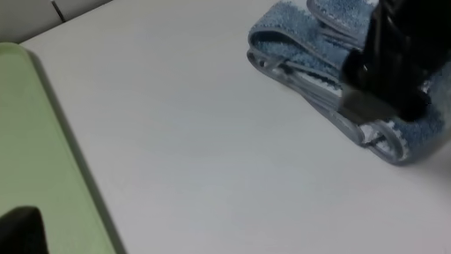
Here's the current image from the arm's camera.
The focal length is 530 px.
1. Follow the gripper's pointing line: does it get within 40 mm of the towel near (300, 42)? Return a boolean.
False
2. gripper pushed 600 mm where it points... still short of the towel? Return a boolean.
False
